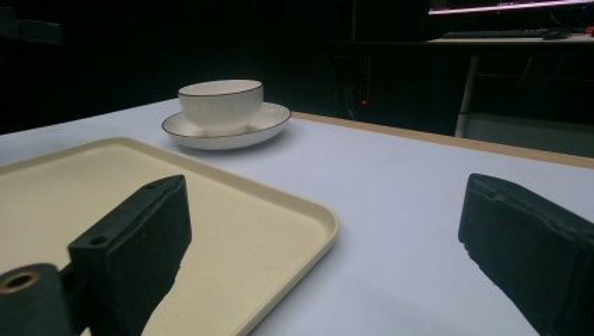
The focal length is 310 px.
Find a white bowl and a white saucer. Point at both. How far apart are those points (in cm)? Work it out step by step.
White bowl: pixel (222, 102), depth ≈ 38.0 cm
White saucer: pixel (191, 140), depth ≈ 37.0 cm
Difference across the image ≈ 5.9 cm
Depth difference = 38.0 - 37.0 = 1.0 cm
Distance = √(difference across the image² + depth difference²) = √(5.9² + 1.0²) = 6.0 cm
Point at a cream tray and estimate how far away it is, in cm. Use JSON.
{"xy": [265, 231], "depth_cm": 23.4}
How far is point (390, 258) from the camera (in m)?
0.208
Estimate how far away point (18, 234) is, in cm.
24.0
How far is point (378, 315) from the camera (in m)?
0.167
